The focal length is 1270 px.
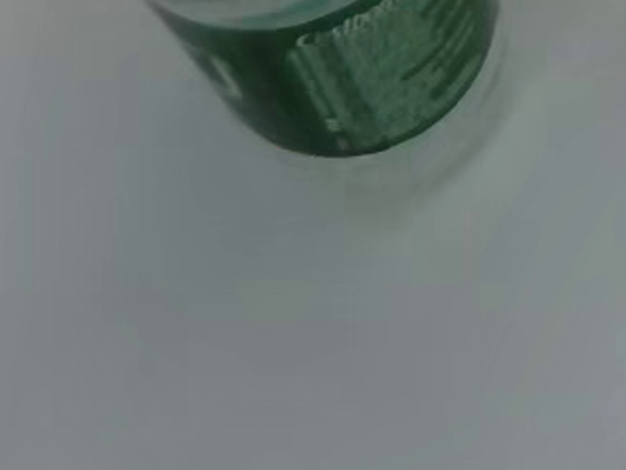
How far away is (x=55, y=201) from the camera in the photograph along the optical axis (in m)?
0.289

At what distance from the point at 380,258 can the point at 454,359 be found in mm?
27

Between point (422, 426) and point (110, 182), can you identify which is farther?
point (110, 182)

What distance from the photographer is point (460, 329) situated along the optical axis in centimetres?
25.6

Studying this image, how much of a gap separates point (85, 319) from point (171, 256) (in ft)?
0.076

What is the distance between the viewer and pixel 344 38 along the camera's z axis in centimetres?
20.1

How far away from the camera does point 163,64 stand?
0.963 ft

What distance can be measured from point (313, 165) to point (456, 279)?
3.8 cm

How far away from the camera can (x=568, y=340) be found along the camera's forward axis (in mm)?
250

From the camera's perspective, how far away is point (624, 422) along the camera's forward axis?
242 mm

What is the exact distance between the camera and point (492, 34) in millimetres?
245

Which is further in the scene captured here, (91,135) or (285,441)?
(91,135)

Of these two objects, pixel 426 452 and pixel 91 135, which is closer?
pixel 426 452

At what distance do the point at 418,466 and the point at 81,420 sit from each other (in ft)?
0.240

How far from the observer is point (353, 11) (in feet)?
0.642

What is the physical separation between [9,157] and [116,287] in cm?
4.4

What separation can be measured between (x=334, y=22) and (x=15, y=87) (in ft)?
0.417

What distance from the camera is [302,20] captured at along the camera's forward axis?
0.195m

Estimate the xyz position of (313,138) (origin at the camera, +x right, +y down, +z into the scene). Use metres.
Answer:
(0.000, -0.018, 0.235)

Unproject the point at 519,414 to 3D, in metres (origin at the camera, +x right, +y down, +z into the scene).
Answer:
(0.040, 0.035, 0.248)

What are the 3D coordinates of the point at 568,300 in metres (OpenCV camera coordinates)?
(0.051, 0.013, 0.252)
